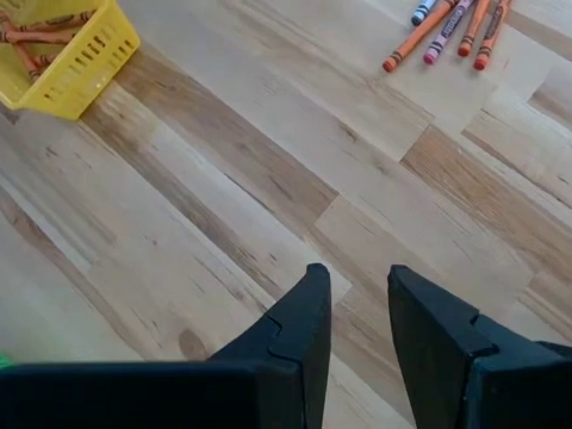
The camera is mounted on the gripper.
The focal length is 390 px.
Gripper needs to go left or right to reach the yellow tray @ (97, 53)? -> left
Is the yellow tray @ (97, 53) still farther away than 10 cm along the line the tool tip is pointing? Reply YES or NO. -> YES
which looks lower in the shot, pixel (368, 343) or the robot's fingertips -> pixel (368, 343)
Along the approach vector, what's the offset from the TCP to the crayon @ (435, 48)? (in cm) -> 22
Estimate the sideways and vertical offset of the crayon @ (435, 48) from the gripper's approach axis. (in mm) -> right by 68 and up by 71
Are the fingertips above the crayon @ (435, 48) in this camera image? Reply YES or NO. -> NO
